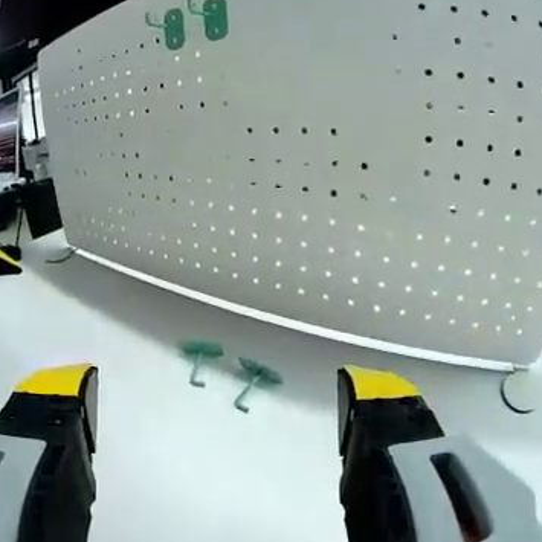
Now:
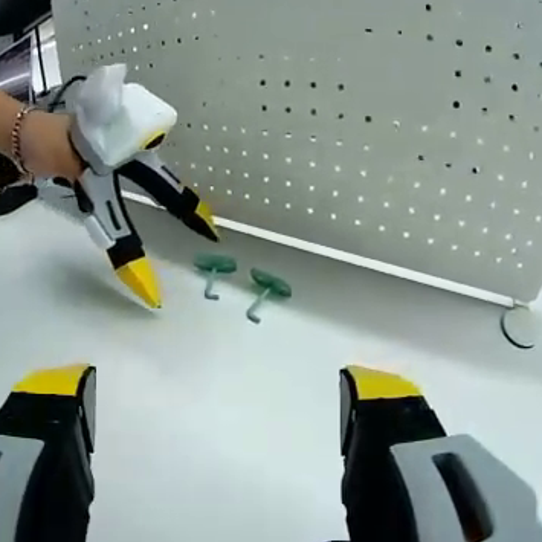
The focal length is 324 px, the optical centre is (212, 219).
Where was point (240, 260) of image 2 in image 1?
[227, 345]
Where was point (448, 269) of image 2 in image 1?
[445, 342]
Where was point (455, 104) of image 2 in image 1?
[455, 176]
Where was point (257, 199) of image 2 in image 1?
[245, 278]
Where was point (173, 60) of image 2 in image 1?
[157, 129]
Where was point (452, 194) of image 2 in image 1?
[451, 269]
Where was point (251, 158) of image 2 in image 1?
[239, 237]
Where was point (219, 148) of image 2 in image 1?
[205, 226]
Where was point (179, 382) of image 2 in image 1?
[164, 474]
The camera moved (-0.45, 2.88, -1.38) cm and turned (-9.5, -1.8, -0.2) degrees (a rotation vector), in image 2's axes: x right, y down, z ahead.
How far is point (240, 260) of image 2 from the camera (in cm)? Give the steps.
Same point in image 1: (227, 345)
Lens distortion: too large to triangulate
Estimated depth ≈ 34.9 cm
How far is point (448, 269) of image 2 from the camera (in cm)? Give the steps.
Same point in image 1: (445, 342)
Lens distortion: too large to triangulate
Estimated depth ≈ 25.4 cm
